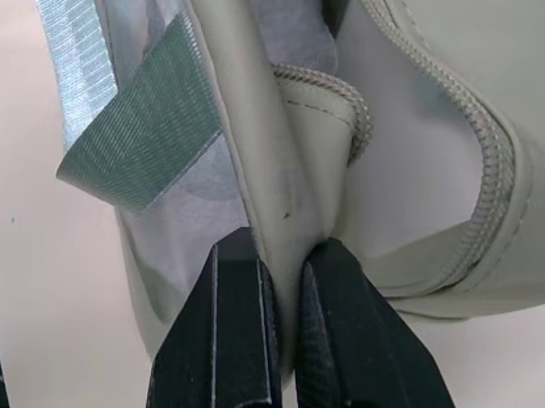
Say the depth of the surface at (209, 285).
(A) 4.0 cm
(B) 2.2 cm
(C) 7.2 cm
(D) 12.9 cm
C
how far away is the surface at (168, 176) from the camera in this shot
(A) 91.1 cm
(B) 24.0 cm
(C) 12.3 cm
(D) 46.8 cm
C
Could you tell me how far apart the surface at (168, 176) and the surface at (443, 76) really are?
(A) 3.1 cm
(B) 13.2 cm
(C) 6.4 cm
(D) 27.1 cm
C
Camera-wise, the surface at (451, 303) or the surface at (95, 353), which is closer?
(A) the surface at (95, 353)
(B) the surface at (451, 303)
B
Looking at this photo, what's the depth of the surface at (188, 109)?
(A) 9.6 cm
(B) 4.9 cm
A
Distance of the surface at (443, 76) from the lens?
(A) 9.4 cm
(B) 6.1 cm
A
distance from camera to the surface at (213, 87)?
(A) 4.4 cm
(B) 7.7 cm
B
